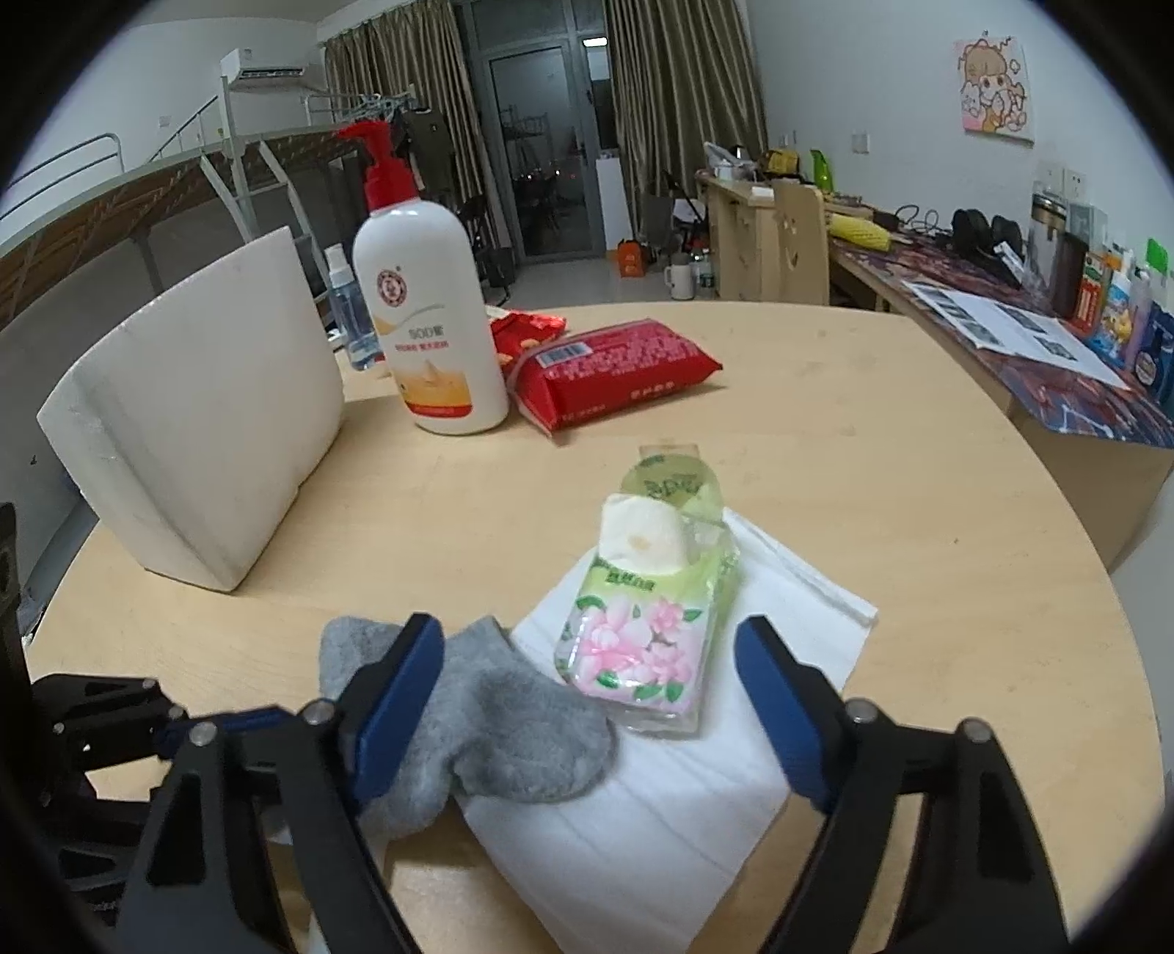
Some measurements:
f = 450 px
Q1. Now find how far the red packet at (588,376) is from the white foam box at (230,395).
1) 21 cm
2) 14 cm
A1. 1) 21 cm

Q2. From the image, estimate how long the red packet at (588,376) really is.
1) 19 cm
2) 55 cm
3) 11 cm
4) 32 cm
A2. 3) 11 cm

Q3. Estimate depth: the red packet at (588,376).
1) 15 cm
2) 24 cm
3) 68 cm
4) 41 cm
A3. 2) 24 cm

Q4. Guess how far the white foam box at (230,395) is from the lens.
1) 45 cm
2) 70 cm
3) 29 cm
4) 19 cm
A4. 4) 19 cm

